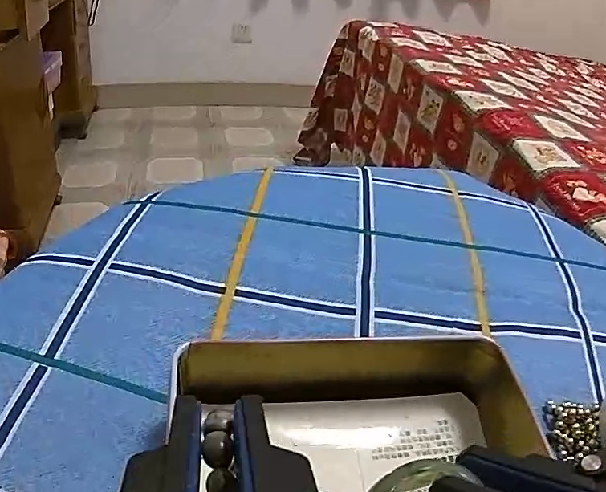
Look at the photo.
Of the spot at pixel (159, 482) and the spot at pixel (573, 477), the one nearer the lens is the spot at pixel (159, 482).
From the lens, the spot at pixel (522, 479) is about 13 cm away.
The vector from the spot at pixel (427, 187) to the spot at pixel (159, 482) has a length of 37 cm.
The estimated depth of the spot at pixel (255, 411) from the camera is 11 cm.
